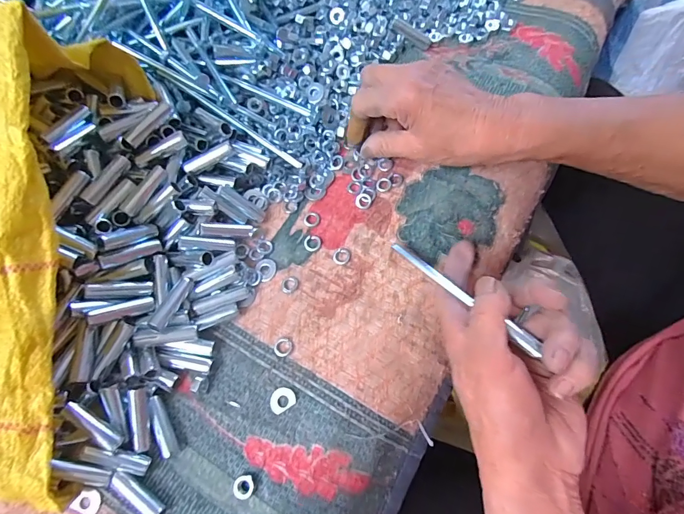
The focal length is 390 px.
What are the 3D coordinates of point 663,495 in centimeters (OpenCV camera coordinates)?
(19.2, 14.2, 23.4)

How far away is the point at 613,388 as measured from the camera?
1.040 feet

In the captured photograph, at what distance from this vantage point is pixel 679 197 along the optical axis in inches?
12.37

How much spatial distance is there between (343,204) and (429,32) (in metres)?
0.201

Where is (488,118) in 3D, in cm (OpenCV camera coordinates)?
(10.6, -9.9, 28.2)

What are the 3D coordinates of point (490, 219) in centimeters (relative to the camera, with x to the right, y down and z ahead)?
(12.4, -3.1, 32.7)

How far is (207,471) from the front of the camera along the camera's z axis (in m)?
0.265

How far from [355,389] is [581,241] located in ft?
1.131

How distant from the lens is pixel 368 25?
1.215 ft

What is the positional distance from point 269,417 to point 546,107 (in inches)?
11.84

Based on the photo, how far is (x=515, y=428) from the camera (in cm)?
20.1

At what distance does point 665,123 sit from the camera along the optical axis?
0.272 meters

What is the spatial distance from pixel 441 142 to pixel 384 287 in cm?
11.6

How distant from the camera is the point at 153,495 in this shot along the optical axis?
0.255 meters

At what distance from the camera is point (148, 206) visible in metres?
0.302

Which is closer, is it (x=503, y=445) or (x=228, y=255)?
(x=503, y=445)

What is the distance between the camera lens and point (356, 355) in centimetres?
28.5

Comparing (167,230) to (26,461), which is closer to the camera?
(26,461)

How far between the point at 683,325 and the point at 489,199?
7.25 inches

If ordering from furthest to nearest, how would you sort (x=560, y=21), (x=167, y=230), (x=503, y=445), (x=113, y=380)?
(x=560, y=21)
(x=167, y=230)
(x=113, y=380)
(x=503, y=445)

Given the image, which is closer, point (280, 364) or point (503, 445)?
point (503, 445)

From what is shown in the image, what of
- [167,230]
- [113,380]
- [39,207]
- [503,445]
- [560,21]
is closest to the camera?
[503,445]
